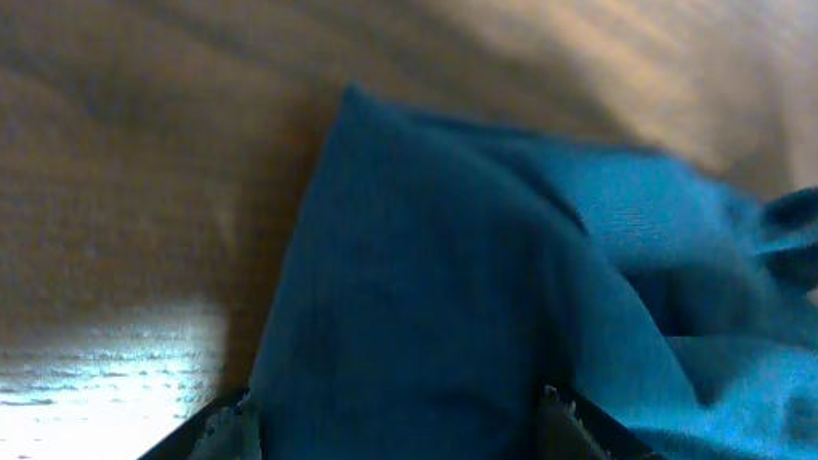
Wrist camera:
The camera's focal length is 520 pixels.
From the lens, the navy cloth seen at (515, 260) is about 12.9 centimetres away.
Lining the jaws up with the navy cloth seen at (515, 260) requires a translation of 2.9 centimetres to the right and 0.8 centimetres up.
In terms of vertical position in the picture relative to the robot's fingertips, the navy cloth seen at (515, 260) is further up.
